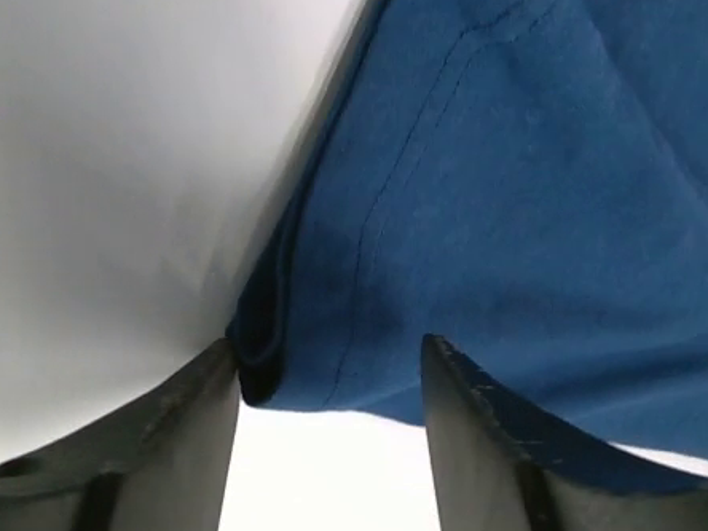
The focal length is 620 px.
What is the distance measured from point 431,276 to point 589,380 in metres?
0.112

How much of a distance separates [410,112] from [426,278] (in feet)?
0.158

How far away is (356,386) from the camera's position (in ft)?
0.529

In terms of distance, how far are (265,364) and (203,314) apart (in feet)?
0.062

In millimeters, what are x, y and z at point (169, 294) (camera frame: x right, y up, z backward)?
(-40, -6, -133)

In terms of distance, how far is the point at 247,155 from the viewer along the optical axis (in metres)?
0.131

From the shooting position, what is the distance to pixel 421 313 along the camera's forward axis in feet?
0.585

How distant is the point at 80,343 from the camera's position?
0.126 m

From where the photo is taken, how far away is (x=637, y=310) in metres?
0.248

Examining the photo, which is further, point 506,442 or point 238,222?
point 238,222

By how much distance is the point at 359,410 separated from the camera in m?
0.181

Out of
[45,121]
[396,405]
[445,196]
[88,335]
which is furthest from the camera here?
[396,405]

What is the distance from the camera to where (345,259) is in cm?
15.3

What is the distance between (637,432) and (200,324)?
0.249 meters

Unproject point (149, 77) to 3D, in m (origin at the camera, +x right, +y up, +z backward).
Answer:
(-0.037, 0.034, -0.113)

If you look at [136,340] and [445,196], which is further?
[445,196]

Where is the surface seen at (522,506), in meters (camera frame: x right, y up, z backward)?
(0.019, -0.027, -0.070)

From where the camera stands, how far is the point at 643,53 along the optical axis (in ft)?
0.631

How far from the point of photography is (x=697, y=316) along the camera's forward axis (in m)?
0.285

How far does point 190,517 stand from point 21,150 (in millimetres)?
68

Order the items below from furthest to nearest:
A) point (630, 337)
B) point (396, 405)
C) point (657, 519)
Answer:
point (630, 337) > point (396, 405) > point (657, 519)

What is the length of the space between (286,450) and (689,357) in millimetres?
225

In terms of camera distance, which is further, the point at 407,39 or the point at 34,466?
the point at 407,39
